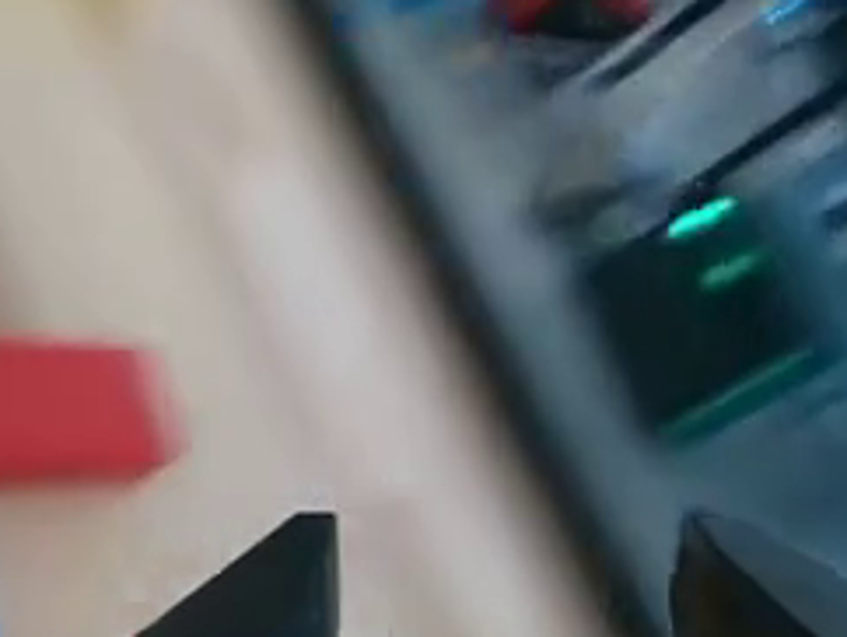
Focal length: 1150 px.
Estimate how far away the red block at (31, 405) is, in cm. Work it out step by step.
True size ≈ 3.0 cm
Edge pixels: (31, 341), (31, 481)
Apparent size = 481 − 341 = 140 px
Distance = focal length × true size / apparent size = 1150 × 3.0 / 140 = 24.6 cm
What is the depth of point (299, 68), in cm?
44.8
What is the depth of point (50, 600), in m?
0.239
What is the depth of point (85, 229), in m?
0.308
